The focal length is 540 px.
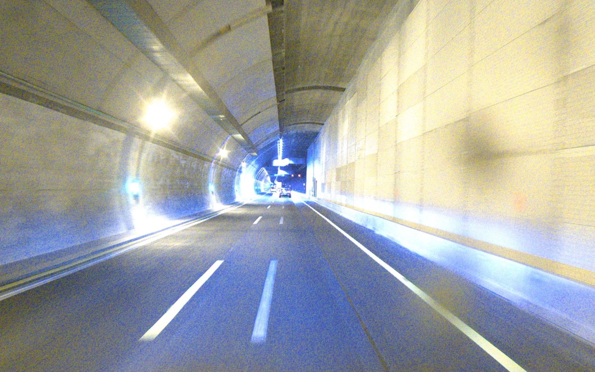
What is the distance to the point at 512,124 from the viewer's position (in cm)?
961

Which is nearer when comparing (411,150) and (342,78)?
(411,150)

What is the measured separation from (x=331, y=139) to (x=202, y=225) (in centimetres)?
2994

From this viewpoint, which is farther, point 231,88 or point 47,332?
point 231,88

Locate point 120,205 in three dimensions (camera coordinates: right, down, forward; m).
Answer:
(-5.63, 0.61, 17.21)

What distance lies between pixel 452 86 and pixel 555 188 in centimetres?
579

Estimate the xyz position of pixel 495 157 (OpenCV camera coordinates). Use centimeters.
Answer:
(385, -53, 1041)

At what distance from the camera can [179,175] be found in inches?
1057

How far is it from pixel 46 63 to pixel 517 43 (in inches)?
355

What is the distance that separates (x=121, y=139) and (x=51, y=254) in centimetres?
605

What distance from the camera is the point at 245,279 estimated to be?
9.11m

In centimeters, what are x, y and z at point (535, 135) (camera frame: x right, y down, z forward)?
(386, -78, 867)

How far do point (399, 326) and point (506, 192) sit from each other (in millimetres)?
4814

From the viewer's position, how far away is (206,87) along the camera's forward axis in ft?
70.0

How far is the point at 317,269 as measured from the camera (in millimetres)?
10279

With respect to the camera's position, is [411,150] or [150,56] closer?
[150,56]

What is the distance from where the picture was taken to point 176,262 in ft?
36.5

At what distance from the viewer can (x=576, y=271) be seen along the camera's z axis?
24.1 ft

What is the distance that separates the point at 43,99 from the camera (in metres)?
11.4

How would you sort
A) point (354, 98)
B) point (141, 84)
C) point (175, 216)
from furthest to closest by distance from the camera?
1. point (354, 98)
2. point (175, 216)
3. point (141, 84)

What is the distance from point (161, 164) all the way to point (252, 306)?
16733 mm

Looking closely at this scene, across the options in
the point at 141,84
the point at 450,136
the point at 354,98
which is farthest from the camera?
the point at 354,98

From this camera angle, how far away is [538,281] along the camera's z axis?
674cm
